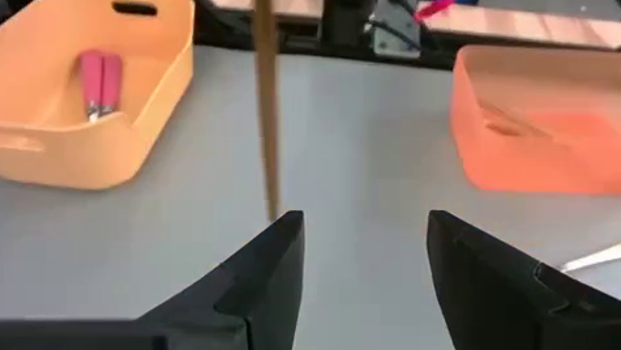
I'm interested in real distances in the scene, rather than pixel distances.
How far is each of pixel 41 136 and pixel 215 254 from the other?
0.14 m

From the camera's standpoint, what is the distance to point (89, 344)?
0.114 ft

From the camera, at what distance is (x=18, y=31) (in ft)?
1.22

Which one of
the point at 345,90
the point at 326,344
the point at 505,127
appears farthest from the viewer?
the point at 345,90

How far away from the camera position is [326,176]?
354mm

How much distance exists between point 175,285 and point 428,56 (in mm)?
345

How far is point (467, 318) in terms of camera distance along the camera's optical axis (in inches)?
3.29

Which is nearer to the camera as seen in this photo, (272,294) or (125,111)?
(272,294)

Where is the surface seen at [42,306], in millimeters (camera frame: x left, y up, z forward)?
(169, -83, 279)

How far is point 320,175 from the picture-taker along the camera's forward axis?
354 mm

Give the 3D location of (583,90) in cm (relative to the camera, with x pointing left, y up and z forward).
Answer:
(-27.7, 8.5, 40.7)

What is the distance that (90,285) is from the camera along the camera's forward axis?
0.946 feet

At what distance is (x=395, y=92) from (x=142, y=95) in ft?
0.83

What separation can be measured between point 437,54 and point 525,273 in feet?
1.41

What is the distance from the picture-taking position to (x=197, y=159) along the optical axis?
36.7cm

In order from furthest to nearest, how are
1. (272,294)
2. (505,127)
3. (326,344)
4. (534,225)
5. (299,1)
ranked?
1. (299,1)
2. (505,127)
3. (534,225)
4. (326,344)
5. (272,294)

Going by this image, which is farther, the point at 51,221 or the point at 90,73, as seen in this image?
the point at 90,73

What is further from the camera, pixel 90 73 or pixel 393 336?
pixel 90 73

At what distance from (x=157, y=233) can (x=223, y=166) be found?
78 mm

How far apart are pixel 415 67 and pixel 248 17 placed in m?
0.21

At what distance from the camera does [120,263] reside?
0.983 feet

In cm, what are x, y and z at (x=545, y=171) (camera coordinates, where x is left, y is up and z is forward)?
(-18.5, 0.3, 32.0)

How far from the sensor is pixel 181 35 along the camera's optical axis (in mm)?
437
